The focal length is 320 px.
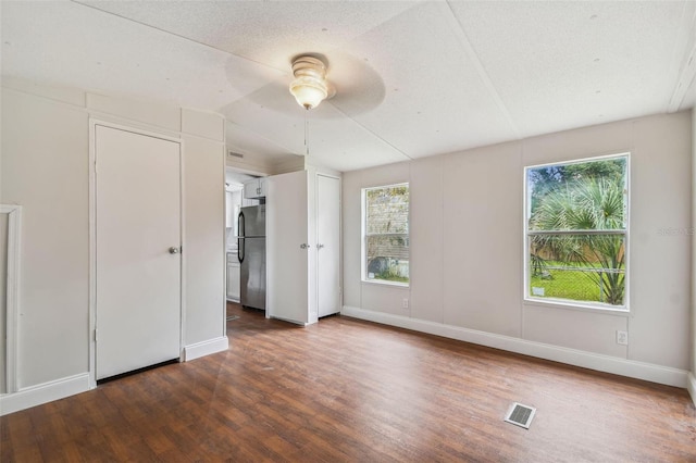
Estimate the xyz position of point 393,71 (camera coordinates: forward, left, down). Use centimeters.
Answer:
(233, -33, -118)

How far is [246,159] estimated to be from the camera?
449 cm

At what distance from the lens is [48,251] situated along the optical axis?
2416mm

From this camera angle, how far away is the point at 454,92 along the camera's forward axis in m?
2.56

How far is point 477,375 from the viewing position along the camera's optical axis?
281 cm

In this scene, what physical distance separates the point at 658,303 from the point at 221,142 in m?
4.38

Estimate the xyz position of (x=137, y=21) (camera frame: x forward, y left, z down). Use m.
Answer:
(1.89, 1.26, -1.26)

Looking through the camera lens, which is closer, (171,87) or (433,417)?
(433,417)

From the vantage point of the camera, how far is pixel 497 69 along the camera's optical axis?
221 centimetres

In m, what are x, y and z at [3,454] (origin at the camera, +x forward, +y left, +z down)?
(1.80, 1.96, 1.28)

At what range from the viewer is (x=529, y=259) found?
3.36 meters

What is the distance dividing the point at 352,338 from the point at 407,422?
5.80 feet

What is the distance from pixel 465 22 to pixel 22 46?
2772 mm

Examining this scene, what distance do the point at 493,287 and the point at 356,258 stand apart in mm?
2015

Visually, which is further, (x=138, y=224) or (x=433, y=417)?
(x=138, y=224)

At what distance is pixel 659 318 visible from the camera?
266cm

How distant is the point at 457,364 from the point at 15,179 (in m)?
3.91

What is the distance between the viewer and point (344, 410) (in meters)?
2.26

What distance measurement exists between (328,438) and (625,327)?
274cm

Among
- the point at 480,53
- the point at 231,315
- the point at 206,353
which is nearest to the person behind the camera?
the point at 480,53

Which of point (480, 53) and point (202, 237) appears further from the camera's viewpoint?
point (202, 237)

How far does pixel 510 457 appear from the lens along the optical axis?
1.77 metres

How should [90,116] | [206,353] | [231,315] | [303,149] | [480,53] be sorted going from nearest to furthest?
[480,53] < [90,116] < [206,353] < [303,149] < [231,315]
